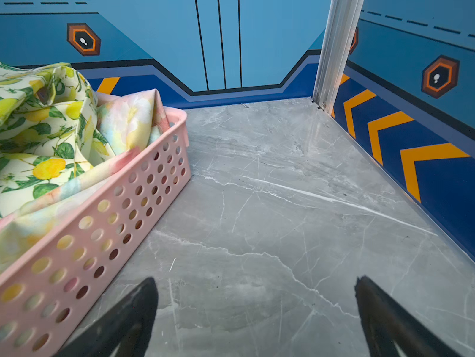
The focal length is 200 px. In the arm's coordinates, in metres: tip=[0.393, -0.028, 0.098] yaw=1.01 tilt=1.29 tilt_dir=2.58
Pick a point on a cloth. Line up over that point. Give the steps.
Cloth: pixel (54, 144)
Spot straight below the gripper: (253, 333)
Error right in the image ≈ -0.206 m
Error up in the image ≈ 0.135 m
Image right, in the arm's axes = (cos(yaw), sin(yaw)) = (cos(1.01), sin(1.01)) = (0.532, 0.847)
Image up, in the arm's axes = (-sin(yaw), cos(yaw)) = (-0.847, 0.532)
Move = error right · image right + error up · image up = -0.206 · (0.532, 0.847) + 0.135 · (-0.847, 0.532) = (-0.224, -0.103) m
Goal = tip + move = (0.393, -0.028) + (-0.224, -0.103) = (0.169, -0.131) m
Length of the move = √((-0.224)² + (-0.103)²) = 0.247 m
Lined up to begin with (within 0.02 m)? 0.247 ≥ 0.02, so no
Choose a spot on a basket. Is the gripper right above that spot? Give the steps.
Basket: pixel (36, 301)
Spot straight below the gripper: (253, 333)
Error right in the image ≈ -0.134 m
Error up in the image ≈ 0.006 m
Image right, in the arm's axes = (cos(yaw), sin(yaw)) = (cos(1.01), sin(1.01)) = (0.532, 0.847)
Image up, in the arm's axes = (-sin(yaw), cos(yaw)) = (-0.847, 0.532)
Move = error right · image right + error up · image up = -0.134 · (0.532, 0.847) + 0.006 · (-0.847, 0.532) = (-0.076, -0.110) m
Goal = tip + move = (0.393, -0.028) + (-0.076, -0.110) = (0.317, -0.138) m
Length of the move = √((-0.076)² + (-0.110)²) = 0.134 m
Lined up (within 0.02 m)? 0.134 ≥ 0.02, so no
